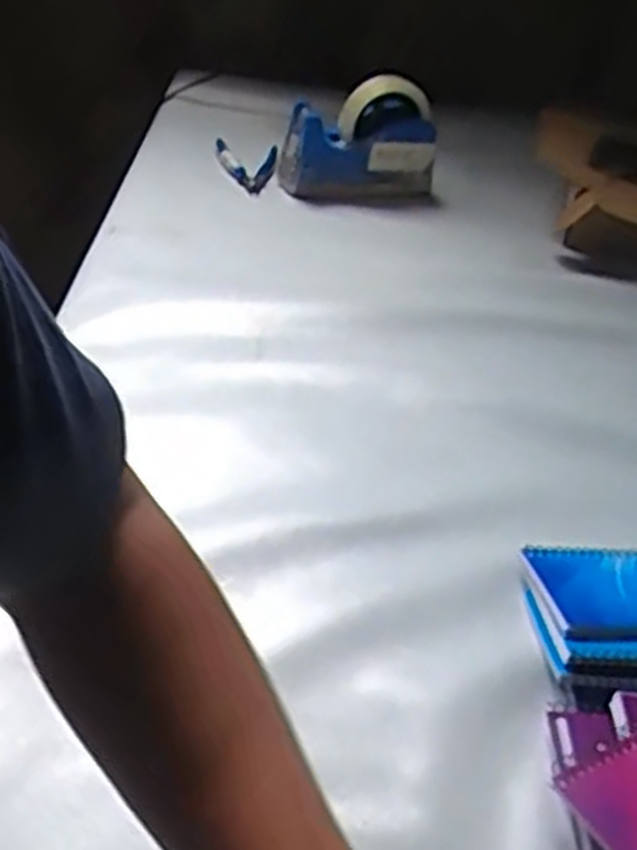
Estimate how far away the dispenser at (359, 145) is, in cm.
101.2
